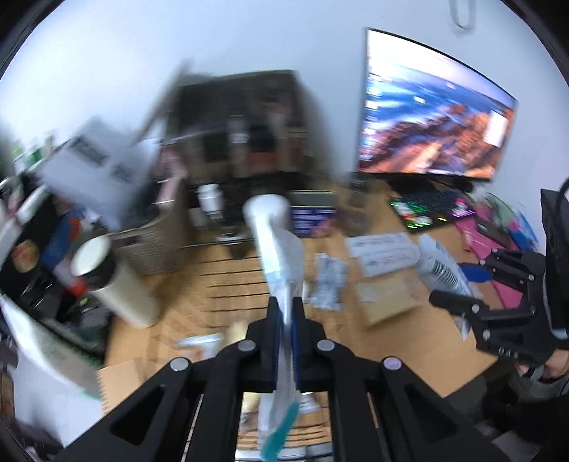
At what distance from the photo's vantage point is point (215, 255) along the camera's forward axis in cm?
43.3

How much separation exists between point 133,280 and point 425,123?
0.614 m

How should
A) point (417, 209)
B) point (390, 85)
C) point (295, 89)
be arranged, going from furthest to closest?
point (417, 209) > point (295, 89) > point (390, 85)

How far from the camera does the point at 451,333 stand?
0.276 meters

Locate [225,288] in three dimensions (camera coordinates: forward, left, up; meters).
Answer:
(0.379, 0.100, -0.082)

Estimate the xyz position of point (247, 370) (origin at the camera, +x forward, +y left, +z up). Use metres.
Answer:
(0.069, 0.012, -0.047)

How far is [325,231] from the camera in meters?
0.435

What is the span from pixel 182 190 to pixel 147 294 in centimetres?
20.4

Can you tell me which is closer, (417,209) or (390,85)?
(390,85)

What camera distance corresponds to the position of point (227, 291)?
373 millimetres

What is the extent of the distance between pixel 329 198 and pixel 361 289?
0.590ft

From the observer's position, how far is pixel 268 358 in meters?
0.074

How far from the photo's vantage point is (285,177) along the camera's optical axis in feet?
1.377

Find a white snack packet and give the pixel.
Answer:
(441,269)

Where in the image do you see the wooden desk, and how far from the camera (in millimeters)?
(409,341), 285 millimeters

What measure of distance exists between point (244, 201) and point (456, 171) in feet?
1.814

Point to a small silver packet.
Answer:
(328, 285)

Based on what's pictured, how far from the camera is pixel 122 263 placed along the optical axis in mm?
257

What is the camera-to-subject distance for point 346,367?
64 mm

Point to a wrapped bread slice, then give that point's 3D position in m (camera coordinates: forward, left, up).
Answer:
[386, 301], at (0.320, -0.172, -0.098)

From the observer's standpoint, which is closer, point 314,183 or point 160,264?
point 160,264
